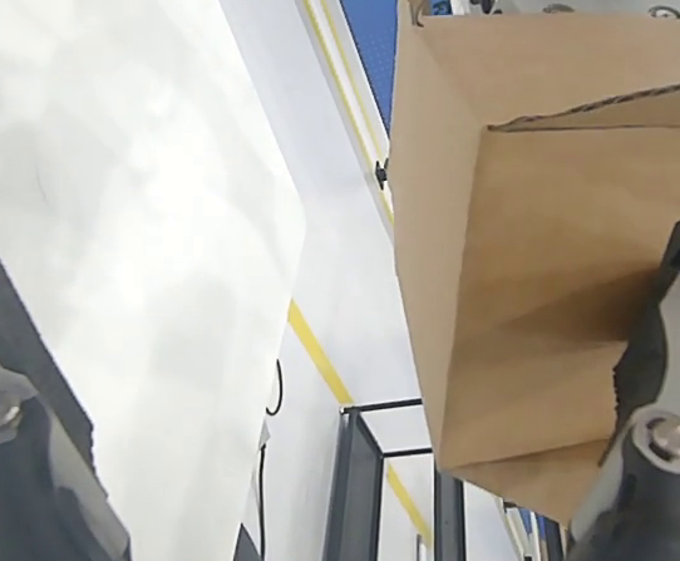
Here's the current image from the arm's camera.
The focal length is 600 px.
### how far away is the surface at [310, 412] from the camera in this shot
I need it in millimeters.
2178

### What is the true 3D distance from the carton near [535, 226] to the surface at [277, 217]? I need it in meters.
0.573

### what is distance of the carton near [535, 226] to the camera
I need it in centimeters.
10.3

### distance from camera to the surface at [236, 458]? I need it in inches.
19.6

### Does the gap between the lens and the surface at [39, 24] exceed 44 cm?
No.

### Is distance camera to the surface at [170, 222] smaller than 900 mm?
Yes.

